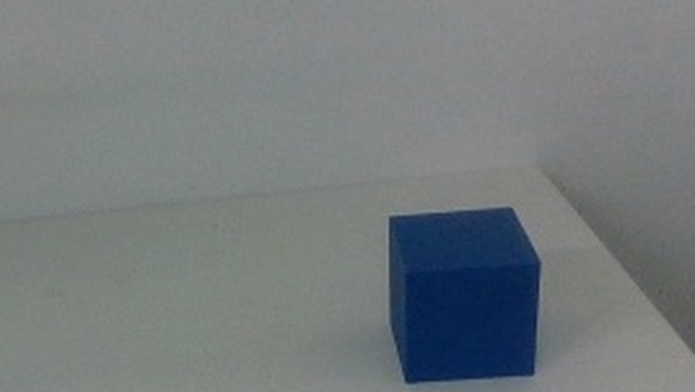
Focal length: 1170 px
### Which of the spot at (691, 229) and the spot at (81, 27) is at the greater distance from the camera? Answer in JSON.
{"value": "spot at (691, 229)"}

### please estimate depth for the spot at (50, 299)
(Unit: inches) Answer in JSON.
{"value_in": 21.4}

### Say the depth of the spot at (693, 154). (Unit: inches) Answer in JSON.
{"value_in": 27.0}

### What's the depth to the spot at (649, 201)? (Unit: inches) Answer in JSON.
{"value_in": 27.3}

### depth of the spot at (504, 154)
(Unit: inches) Answer in JSON.
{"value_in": 26.2}

### Give me the depth of the spot at (79, 188). (Unit: inches) Answer in JSON.
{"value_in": 24.7}

